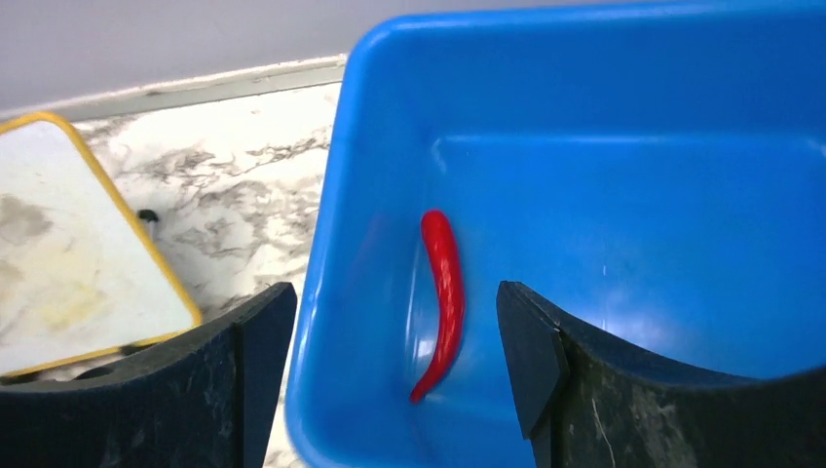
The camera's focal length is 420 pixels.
fingertip approach offset of the hard blue bin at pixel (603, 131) (millimetres): 219
the hard blue bin horizontal side vs hand: right
